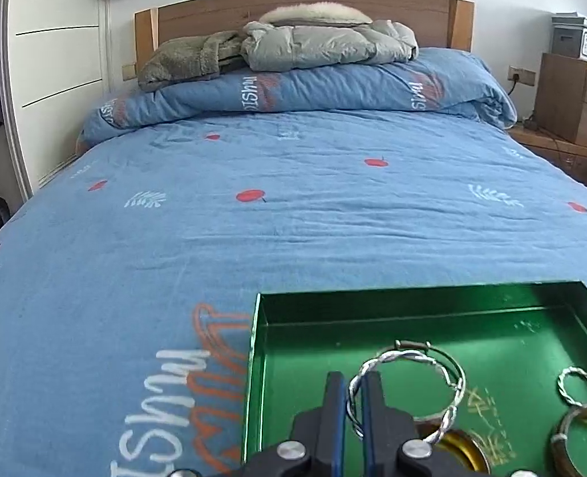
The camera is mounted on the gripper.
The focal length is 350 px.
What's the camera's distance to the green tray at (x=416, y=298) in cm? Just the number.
26.3
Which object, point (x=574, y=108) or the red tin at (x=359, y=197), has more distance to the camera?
no red tin in view
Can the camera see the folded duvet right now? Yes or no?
yes
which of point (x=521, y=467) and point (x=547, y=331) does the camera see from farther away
point (x=547, y=331)
